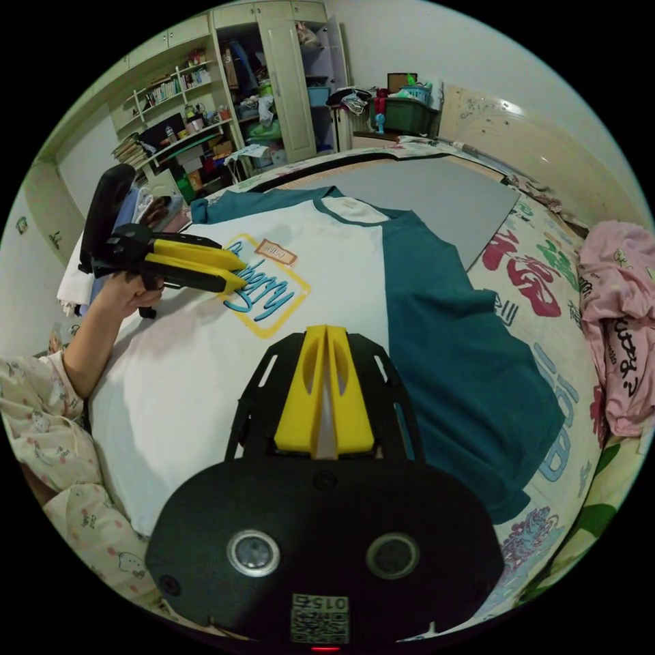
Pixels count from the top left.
[request] Checking: how far is the spot at pixel (402, 168) from the spot at pixel (355, 168)? (in millimetres) Answer in a sentence.
[reply] In the real scene, the spot at pixel (402, 168) and the spot at pixel (355, 168) are separated by 291 mm, point to point.
[request] Estimate depth: the spot at pixel (241, 379). (in millimetres) Answer in a sentence.
[reply] The camera sees the spot at pixel (241, 379) at a depth of 306 mm.
[request] closer to camera: the spot at pixel (248, 300) or the spot at pixel (388, 165)? Answer in a sentence.
[reply] Weighing the spot at pixel (248, 300) against the spot at pixel (388, 165) for camera distance, the nearer is the spot at pixel (248, 300).
[request] Please compare the spot at pixel (462, 324) and the spot at pixel (355, 168) and say which is nearer to the camera. Answer in a sentence.
[reply] Looking at the spot at pixel (462, 324) and the spot at pixel (355, 168), the camera sits closer to the spot at pixel (462, 324).
[request] What depth does the camera see the spot at pixel (443, 360) at? (in millimetres) Answer in a sentence.
[reply] Along the camera's viewing axis, the spot at pixel (443, 360) is 285 mm out.
[request] If I'm looking through this camera, how far away is the spot at pixel (402, 168)? (in millimetres) Answer in a sentence.
[reply] The range from the camera to the spot at pixel (402, 168) is 818 mm.
